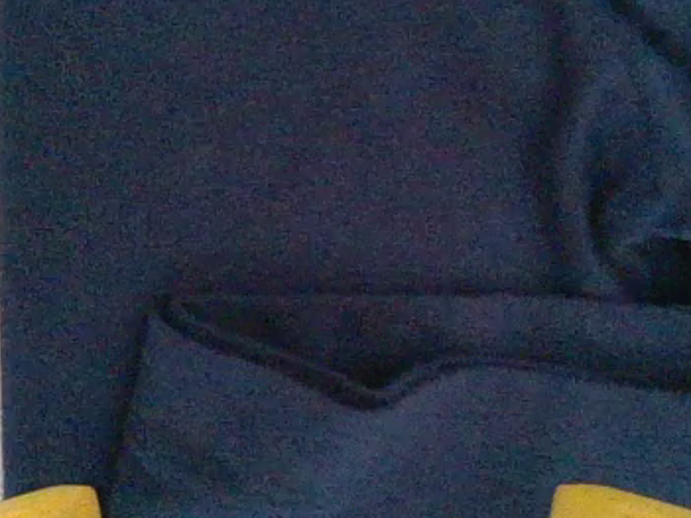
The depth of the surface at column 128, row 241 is 12.6 centimetres.
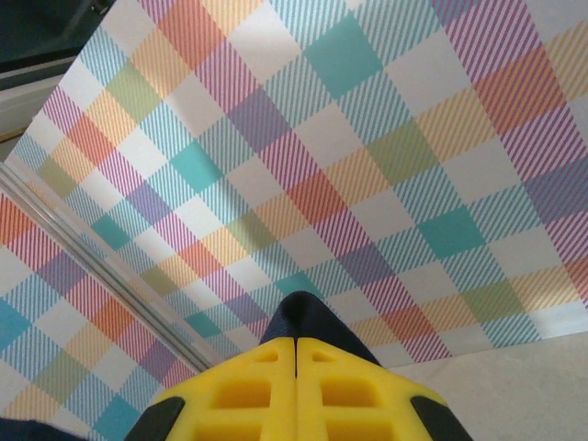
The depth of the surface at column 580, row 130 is 49.3 centimetres.
